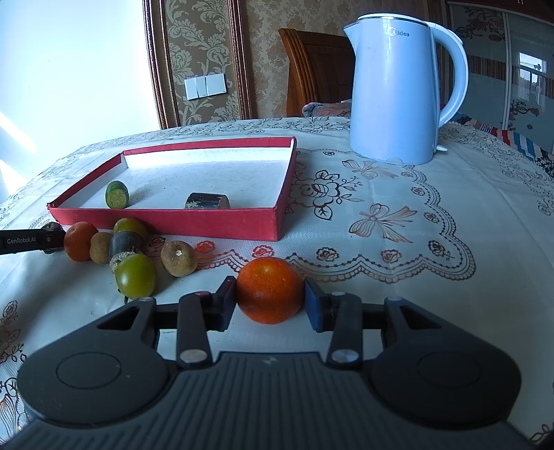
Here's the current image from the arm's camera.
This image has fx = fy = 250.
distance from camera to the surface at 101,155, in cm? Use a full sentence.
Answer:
The camera sees the surface at 101,155 at a depth of 56.3 centimeters.
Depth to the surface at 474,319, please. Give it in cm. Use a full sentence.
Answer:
Measured from the camera, the surface at 474,319 is 12.5 centimeters away.
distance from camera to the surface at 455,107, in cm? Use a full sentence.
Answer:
The camera is separated from the surface at 455,107 by 31.1 centimeters.
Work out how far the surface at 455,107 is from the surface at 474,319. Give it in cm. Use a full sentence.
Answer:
The surface at 455,107 and the surface at 474,319 are 35.4 centimeters apart.
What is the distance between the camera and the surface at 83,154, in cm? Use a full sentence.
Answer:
Relative to the camera, the surface at 83,154 sits at a depth of 61.2 centimeters.
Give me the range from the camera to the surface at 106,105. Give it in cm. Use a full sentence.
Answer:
In camera coordinates, the surface at 106,105 has a depth of 80.7 centimeters.
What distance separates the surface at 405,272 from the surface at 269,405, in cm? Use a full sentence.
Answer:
As the crow flies, the surface at 405,272 to the surface at 269,405 is 16.8 centimeters.
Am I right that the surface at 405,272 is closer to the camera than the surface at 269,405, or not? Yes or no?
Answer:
No.
